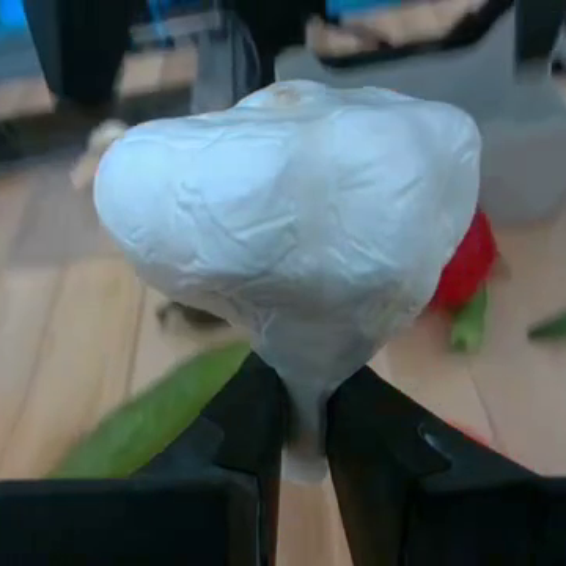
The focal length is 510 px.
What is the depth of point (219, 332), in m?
0.331
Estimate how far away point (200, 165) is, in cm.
6.6
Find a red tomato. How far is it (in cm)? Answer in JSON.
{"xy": [467, 268], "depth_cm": 27.8}
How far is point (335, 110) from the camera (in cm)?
6.8
